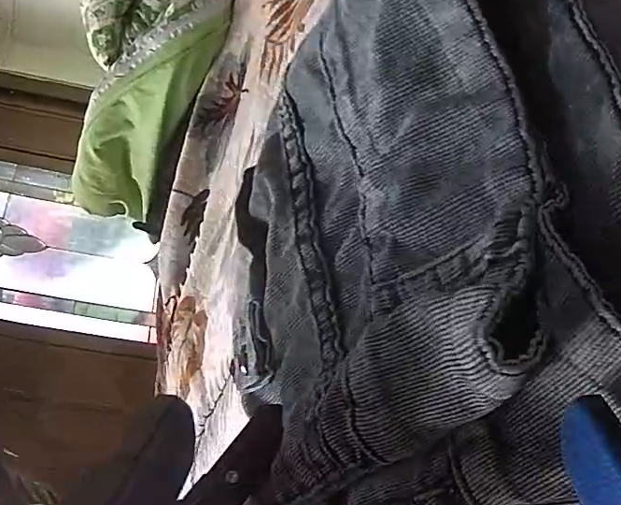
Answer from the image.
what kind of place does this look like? Indoors, probably a home
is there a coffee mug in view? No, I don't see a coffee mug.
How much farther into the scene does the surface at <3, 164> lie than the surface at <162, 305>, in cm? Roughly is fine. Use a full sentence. The camera's distance to the surface at <3, 164> is greater than its distance to the surface at <162, 305> by 37 centimetres.
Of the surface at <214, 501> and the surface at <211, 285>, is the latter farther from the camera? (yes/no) yes
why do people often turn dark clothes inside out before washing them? It helps keep the outer side from fading and wearing.
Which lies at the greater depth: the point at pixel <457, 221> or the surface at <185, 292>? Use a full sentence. Of the point at pixel <457, 221> and the surface at <185, 292>, the one farther from the camera is the surface at <185, 292>.
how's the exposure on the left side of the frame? The glass on the left is overexposed, with bright light washing it out.
